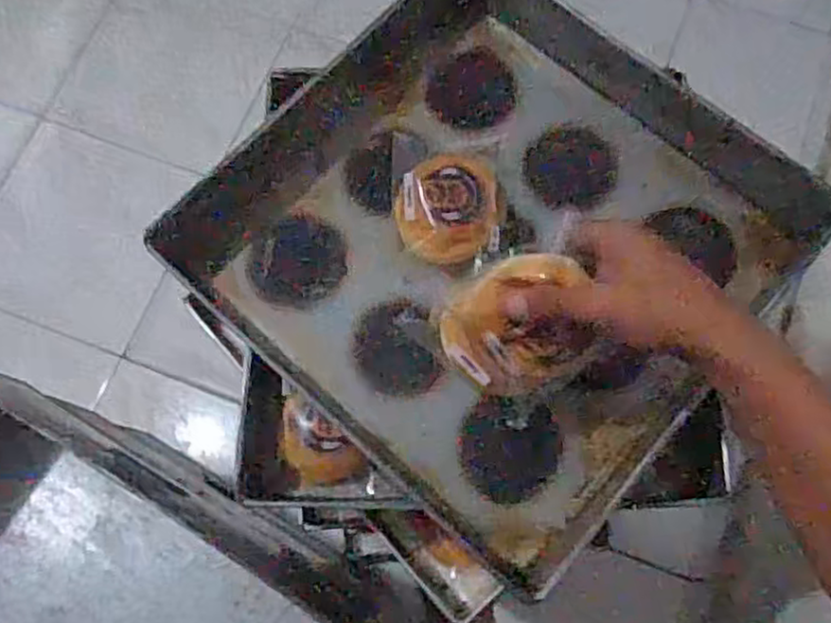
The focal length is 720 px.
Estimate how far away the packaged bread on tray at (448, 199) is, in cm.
63.7
